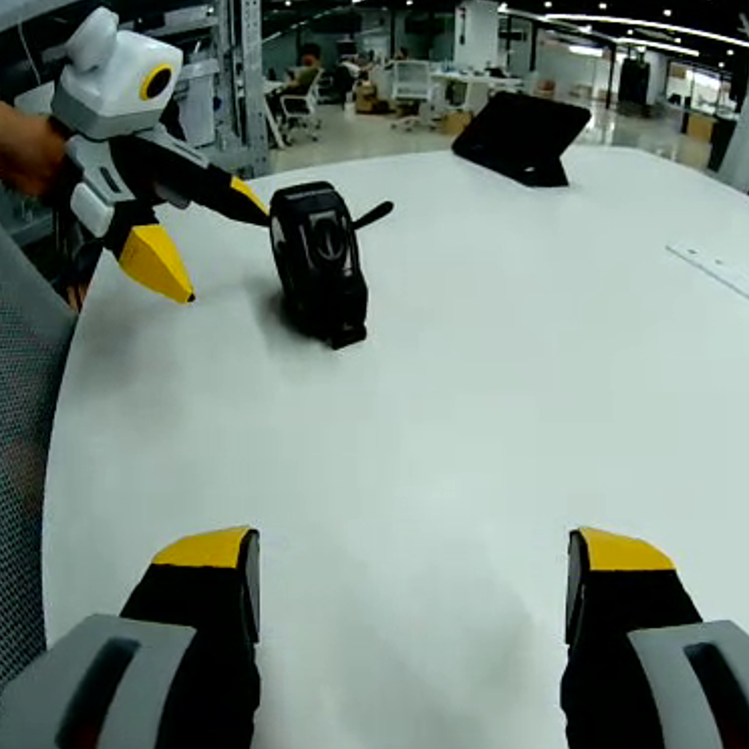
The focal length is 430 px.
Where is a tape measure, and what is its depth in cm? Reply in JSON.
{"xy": [319, 260], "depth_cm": 24.5}
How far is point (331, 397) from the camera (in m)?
0.225
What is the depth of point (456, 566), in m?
0.150
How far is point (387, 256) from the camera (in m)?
0.358
